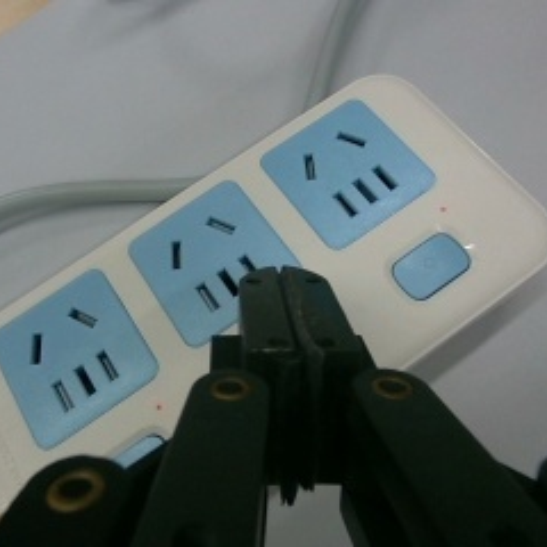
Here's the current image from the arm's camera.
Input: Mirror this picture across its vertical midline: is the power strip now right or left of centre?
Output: Left
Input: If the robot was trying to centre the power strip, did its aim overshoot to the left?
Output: Yes
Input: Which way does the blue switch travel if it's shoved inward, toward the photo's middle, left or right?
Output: Left
